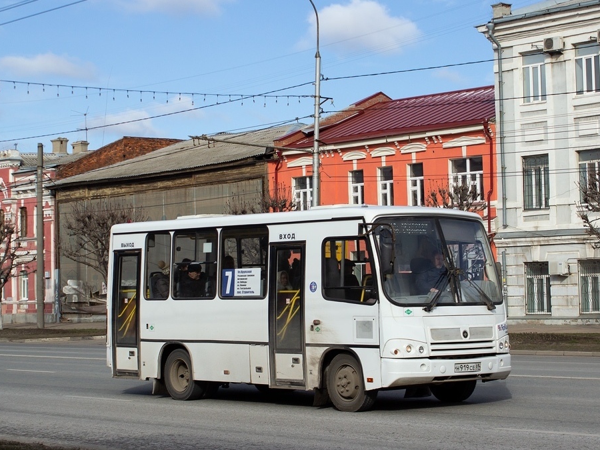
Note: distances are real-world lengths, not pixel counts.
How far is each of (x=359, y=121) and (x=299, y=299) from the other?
32.9 m

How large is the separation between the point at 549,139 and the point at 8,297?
3610cm

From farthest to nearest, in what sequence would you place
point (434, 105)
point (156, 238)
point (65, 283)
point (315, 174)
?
point (65, 283)
point (434, 105)
point (315, 174)
point (156, 238)

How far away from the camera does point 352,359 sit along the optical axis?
13053 mm

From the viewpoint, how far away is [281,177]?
150 feet

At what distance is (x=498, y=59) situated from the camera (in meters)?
37.2

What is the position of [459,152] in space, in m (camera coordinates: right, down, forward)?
(6.02, -2.75, 38.87)

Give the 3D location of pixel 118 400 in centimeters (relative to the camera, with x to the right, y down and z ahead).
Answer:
(-277, 268, 1576)

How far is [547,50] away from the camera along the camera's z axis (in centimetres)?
3554

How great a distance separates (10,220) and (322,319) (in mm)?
43831

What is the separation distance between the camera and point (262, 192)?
149 feet

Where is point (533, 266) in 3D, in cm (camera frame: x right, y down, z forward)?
(836, 148, 3679)

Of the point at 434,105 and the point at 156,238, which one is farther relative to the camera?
the point at 434,105

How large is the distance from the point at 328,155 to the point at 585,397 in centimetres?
3088

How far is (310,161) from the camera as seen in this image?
44.4 meters

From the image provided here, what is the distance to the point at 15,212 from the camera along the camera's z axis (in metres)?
59.8

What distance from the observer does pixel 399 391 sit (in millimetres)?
15592

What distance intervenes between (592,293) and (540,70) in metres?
8.05

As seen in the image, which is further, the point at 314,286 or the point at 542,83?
the point at 542,83

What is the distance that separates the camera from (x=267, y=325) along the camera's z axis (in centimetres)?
1419

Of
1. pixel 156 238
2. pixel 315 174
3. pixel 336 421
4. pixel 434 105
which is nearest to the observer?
pixel 336 421

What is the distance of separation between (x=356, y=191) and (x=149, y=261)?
1060 inches

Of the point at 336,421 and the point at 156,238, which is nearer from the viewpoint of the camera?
the point at 336,421
